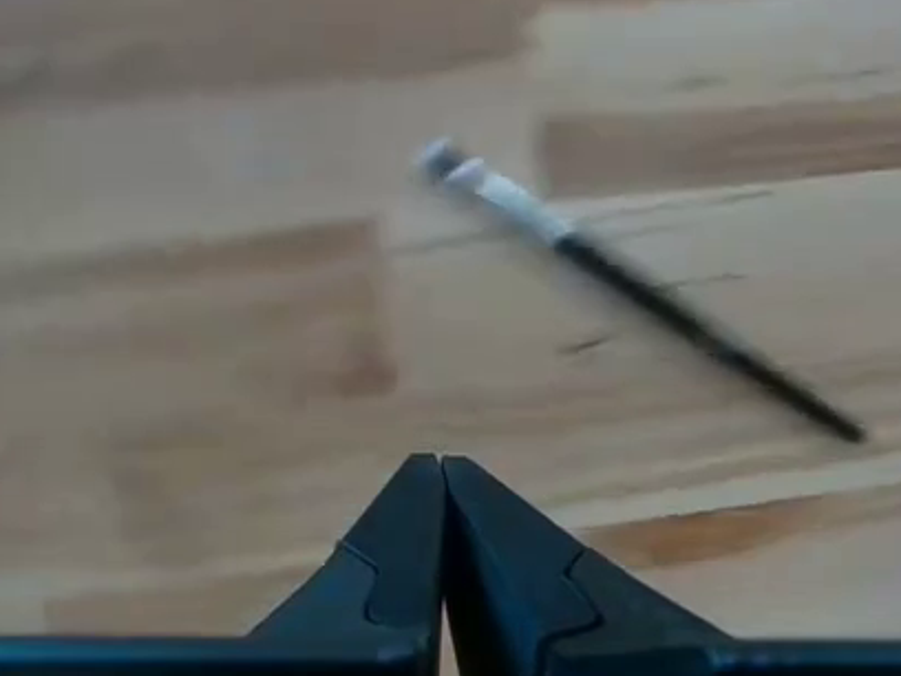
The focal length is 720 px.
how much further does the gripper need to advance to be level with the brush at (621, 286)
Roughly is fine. around 0.08 metres
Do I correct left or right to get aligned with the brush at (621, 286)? right
